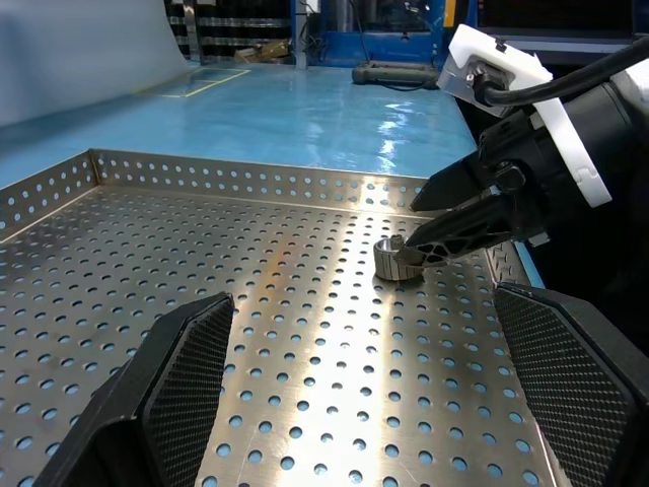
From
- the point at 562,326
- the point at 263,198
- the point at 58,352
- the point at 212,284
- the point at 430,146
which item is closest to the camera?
the point at 562,326

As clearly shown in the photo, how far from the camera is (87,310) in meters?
0.246

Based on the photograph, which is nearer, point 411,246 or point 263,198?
point 411,246

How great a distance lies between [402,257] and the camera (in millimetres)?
261

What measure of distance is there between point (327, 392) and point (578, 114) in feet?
0.583

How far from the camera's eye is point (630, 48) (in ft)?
0.441

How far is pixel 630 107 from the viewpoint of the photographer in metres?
0.173

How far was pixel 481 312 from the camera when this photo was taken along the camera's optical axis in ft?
0.821

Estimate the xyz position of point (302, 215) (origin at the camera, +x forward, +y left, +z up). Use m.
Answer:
(0.355, 0.020, 0.026)

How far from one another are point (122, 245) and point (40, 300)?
73 mm

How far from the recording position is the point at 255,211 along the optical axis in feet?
1.192

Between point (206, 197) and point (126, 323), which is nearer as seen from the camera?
point (126, 323)

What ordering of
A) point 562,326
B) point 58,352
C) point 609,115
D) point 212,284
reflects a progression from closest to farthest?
point 562,326 → point 609,115 → point 58,352 → point 212,284

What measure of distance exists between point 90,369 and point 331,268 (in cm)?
16.0

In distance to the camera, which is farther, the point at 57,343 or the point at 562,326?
the point at 57,343

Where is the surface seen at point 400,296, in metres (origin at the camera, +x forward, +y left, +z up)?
(0.264, -0.049, -0.034)

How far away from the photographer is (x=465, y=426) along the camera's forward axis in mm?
187

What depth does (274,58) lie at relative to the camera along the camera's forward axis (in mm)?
1241

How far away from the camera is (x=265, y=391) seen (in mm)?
198

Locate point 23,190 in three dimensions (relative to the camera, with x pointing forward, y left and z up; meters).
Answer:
(0.323, 0.247, 0.045)

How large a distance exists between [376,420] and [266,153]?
0.387 meters

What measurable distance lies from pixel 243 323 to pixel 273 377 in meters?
0.047
